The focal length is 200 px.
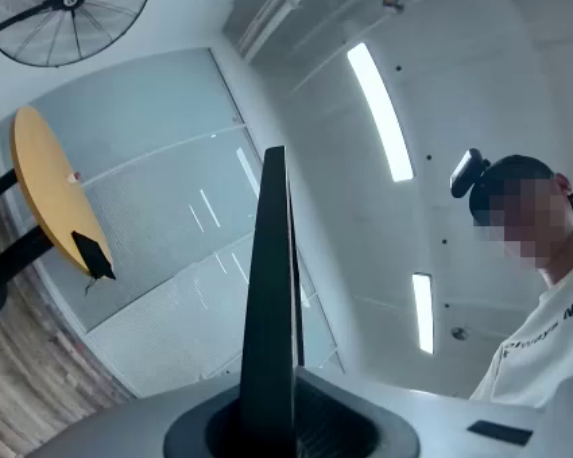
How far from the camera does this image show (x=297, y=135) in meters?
2.607

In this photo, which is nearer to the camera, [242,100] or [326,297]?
[242,100]

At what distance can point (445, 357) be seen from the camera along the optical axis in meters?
2.530

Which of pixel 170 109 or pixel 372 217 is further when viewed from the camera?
pixel 372 217

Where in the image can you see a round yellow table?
[51, 187]

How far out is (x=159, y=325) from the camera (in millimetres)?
1546

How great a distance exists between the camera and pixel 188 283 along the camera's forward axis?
5.738ft

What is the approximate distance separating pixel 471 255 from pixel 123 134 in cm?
400.8

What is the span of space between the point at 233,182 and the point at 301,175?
2.919ft

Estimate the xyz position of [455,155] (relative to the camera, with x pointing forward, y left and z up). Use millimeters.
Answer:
(1924, -1877, 908)

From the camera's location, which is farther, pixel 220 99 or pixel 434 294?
pixel 434 294

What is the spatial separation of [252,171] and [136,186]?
116.8 cm

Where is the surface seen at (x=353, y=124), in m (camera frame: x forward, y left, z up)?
(2.455, -0.836, 1.341)

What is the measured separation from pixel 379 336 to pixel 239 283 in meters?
2.771

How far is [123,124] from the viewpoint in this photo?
1528mm

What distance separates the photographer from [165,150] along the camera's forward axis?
1.742 metres

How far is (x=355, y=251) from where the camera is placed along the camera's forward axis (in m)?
3.005

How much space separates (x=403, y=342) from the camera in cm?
284.9
